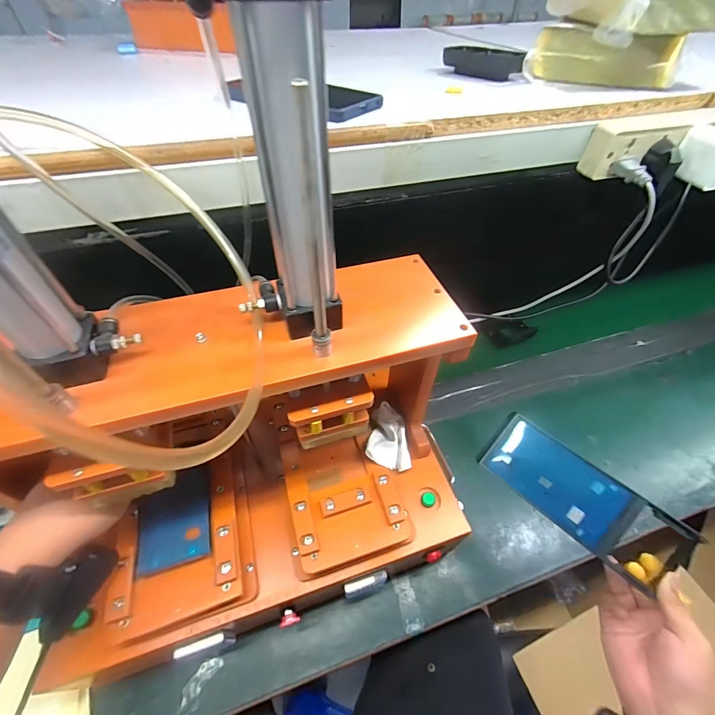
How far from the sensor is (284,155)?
0.623 ft

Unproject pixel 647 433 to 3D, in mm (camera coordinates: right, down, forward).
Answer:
(528, 139, 634)

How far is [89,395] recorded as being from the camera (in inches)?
9.71

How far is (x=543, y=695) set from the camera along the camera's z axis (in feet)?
1.941

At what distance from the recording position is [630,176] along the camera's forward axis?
39.0 centimetres

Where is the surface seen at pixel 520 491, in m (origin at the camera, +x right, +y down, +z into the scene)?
(0.184, 0.151, 0.393)

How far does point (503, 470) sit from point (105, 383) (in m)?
0.394

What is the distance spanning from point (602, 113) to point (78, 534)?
67.8 centimetres

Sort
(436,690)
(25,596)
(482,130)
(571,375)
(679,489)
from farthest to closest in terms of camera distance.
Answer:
1. (571,375)
2. (679,489)
3. (436,690)
4. (482,130)
5. (25,596)

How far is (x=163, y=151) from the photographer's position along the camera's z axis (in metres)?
0.284

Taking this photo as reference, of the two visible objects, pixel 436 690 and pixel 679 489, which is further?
pixel 679 489

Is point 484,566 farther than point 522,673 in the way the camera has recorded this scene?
No

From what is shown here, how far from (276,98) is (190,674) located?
579 millimetres

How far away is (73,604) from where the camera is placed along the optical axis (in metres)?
0.305

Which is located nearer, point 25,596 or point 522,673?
point 25,596

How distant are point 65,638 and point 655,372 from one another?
3.369 feet

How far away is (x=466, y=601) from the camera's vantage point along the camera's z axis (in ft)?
1.513

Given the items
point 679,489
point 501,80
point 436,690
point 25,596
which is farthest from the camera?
point 679,489

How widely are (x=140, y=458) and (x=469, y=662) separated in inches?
21.10

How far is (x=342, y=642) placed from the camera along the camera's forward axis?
43.1 centimetres

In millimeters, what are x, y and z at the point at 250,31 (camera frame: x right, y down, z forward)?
(-46, -140, 150)

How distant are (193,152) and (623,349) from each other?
2.949 ft

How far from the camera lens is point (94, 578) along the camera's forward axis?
317 mm
